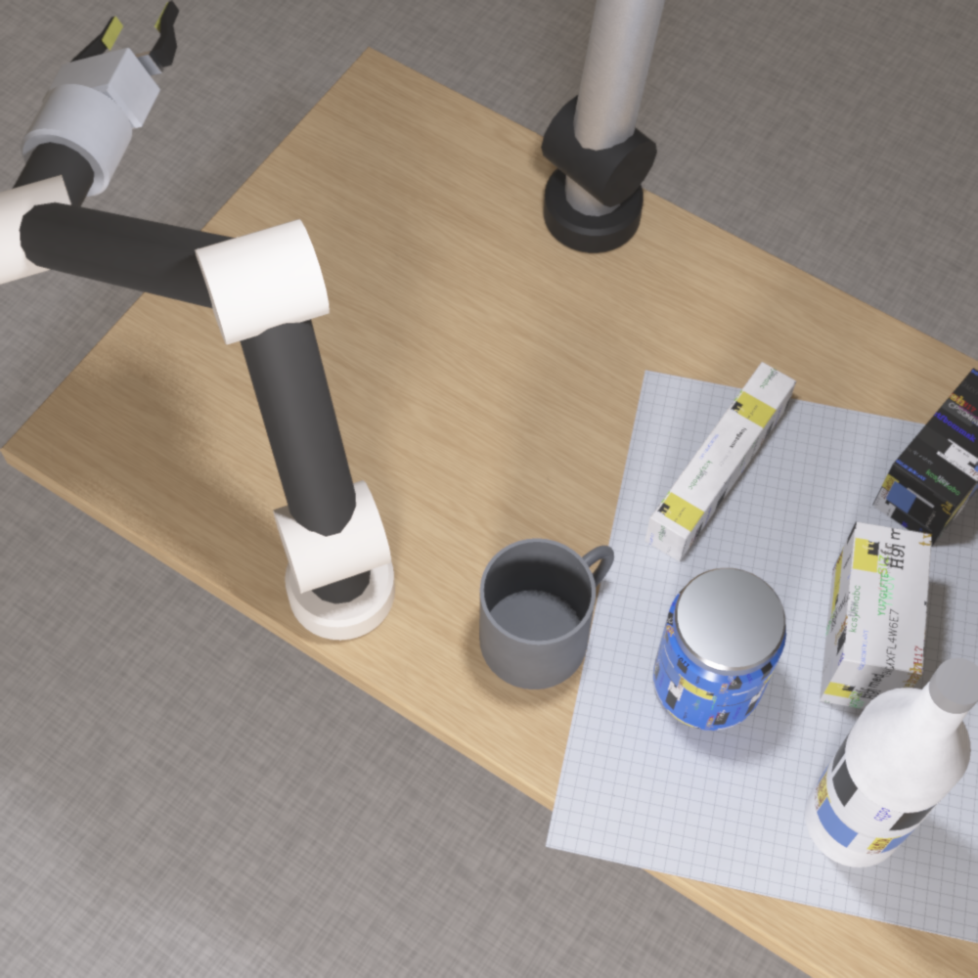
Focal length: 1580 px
Estimate how far from the lens the jar at pixel x=719, y=648 is. Report lengths in feet. Answer in a sentence. -> The camera is 3.8 ft from the jar at pixel x=719, y=648.
7 ft: is the box at pixel x=719, y=462 farther than that from the camera? Return a boolean. -> False
Where along the depth axis is point x=541, y=130, counting from the camera, in feet? Answer in a sentence. -> It's 7.8 ft away.
